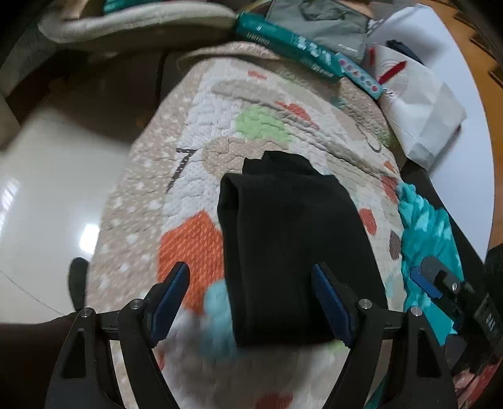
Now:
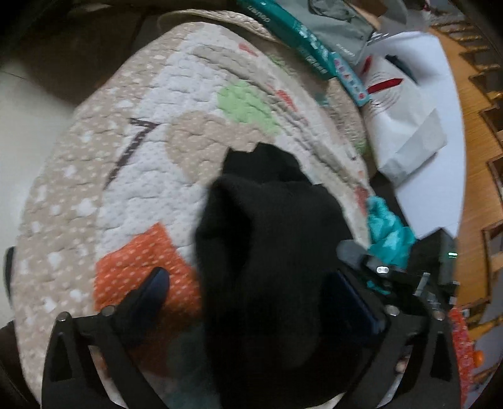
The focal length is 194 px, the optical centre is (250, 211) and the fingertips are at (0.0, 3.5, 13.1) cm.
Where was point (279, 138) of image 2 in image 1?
[292, 145]
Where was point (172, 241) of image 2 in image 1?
[212, 220]
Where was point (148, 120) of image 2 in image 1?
[189, 148]
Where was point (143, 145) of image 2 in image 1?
[188, 164]
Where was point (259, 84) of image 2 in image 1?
[269, 104]
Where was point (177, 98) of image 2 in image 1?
[206, 130]
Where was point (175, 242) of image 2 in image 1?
[214, 220]
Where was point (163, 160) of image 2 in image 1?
[202, 173]
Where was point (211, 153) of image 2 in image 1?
[235, 164]
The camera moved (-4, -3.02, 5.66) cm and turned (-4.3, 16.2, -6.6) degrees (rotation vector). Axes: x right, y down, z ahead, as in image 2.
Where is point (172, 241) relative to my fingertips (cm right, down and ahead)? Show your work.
Same point in image 1: (212, 220)
Lens distortion: small
Corrected for the turn = (212, 220) rotated by (4.3, -16.2, 6.6) degrees = (150, 197)
Parallax in y = 197 - 241 = -44 px
Pixels from centre = 197 - 211 = -14 px
Depth = (focal length * move down - pixels from centre * move ahead) / parallax = (194 * (-3.02) - (-14) * 5.66) / (-44) = (-585.88 - (-79.24)) / (-44) = -506.64 / (-44) = 11.5 cm
Right of the camera ~ -5.0 cm
Down from the camera ~ 1.9 cm
From the fingertips = (right, down, depth) - fingertips = (-5.0, 1.9, 11.5) - (0.0, 3.5, 13.1) = (-5.0, -1.6, -1.6) cm
Would the fingertips close on that exact spot? no
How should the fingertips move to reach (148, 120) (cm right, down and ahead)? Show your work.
Same point in image 1: (189, 148)
Lens distortion: too large to triangulate
Depth by eye ~ 12.3 cm
Right of the camera ~ -8.0 cm
Down from the camera ~ -7.1 cm
From the fingertips = (right, down, depth) - fingertips = (-8.0, -7.1, 12.3) - (0.0, 3.5, 13.1) = (-8.0, -10.6, -0.8) cm
Would the fingertips close on that exact spot? no
